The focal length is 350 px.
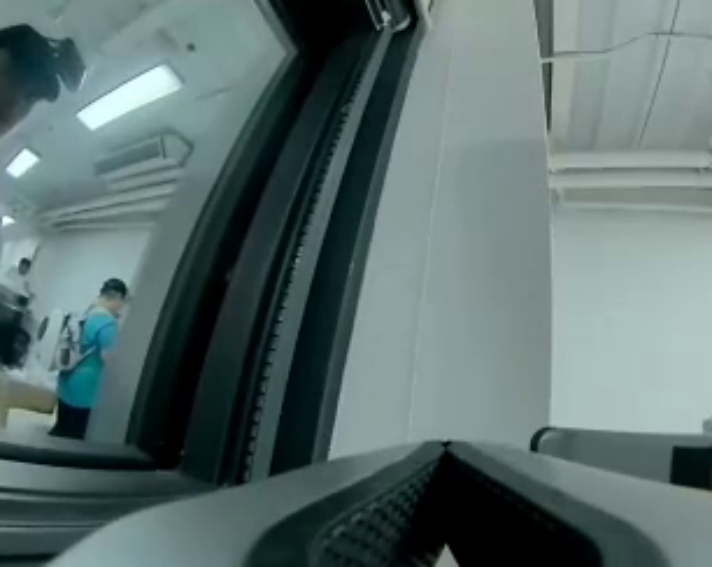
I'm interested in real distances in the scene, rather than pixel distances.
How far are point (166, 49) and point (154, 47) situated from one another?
0.09 metres

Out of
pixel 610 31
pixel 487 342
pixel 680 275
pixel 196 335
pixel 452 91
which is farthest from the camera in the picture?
pixel 680 275

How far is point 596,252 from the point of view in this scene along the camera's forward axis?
1.80 metres

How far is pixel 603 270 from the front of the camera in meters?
1.75

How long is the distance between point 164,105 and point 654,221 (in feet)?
11.64

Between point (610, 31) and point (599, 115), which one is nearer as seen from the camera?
point (610, 31)

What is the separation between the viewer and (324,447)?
0.36 metres

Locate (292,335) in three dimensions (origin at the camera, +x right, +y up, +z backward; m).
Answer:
(-0.068, -0.055, -0.376)

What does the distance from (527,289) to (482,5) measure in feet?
2.18

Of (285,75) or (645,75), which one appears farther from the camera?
(645,75)

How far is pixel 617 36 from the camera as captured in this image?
1.12 metres

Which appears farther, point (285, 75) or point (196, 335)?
point (285, 75)

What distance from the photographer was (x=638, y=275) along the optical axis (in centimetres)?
163.5

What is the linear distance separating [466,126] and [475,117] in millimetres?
24

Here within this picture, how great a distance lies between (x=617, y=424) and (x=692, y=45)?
2.02 metres

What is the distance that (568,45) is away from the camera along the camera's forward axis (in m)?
1.15

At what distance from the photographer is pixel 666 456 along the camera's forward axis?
94mm

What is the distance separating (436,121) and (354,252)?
0.843ft

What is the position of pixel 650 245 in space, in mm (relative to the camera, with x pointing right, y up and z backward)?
(1776, 237, -1648)

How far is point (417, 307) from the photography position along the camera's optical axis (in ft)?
1.30

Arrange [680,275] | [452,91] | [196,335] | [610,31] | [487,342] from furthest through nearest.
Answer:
[680,275], [610,31], [452,91], [196,335], [487,342]

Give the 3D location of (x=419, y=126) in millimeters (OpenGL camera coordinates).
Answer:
(92, 246, -511)

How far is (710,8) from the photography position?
767 mm
